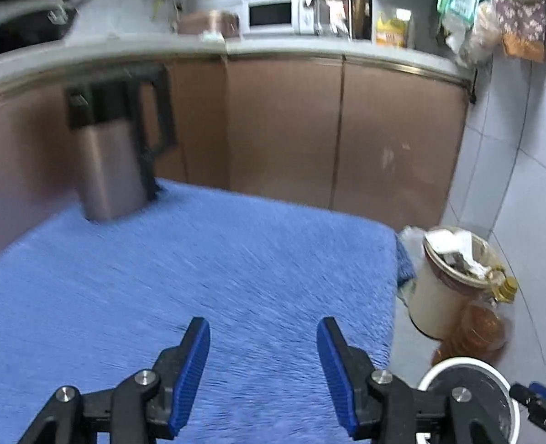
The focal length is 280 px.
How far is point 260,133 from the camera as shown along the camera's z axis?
1067 millimetres

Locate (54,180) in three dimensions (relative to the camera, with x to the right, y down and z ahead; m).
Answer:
(-0.436, -0.096, 0.436)

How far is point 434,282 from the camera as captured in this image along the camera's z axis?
671 mm

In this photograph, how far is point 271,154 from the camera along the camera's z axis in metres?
1.096

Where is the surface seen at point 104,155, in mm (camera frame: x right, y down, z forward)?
(-260, -111, 373)

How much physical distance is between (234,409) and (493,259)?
85.3 cm

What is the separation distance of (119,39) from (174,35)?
21.7cm

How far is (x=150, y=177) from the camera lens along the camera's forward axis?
0.450 metres

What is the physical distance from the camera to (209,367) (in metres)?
0.204

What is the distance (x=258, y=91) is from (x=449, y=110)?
69.8 centimetres

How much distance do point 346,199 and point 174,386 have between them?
1.076 metres

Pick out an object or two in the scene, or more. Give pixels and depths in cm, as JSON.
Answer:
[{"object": "steel thermos jug", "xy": [115, 157], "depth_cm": 38.5}, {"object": "blue cloth-covered table", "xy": [158, 290], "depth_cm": 28.0}]

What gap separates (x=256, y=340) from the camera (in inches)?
9.08

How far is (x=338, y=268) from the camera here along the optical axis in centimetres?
31.9

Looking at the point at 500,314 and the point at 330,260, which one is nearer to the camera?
the point at 330,260

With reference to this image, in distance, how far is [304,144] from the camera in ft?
3.391

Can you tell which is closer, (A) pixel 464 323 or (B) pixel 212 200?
(B) pixel 212 200

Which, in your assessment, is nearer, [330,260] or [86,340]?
[86,340]
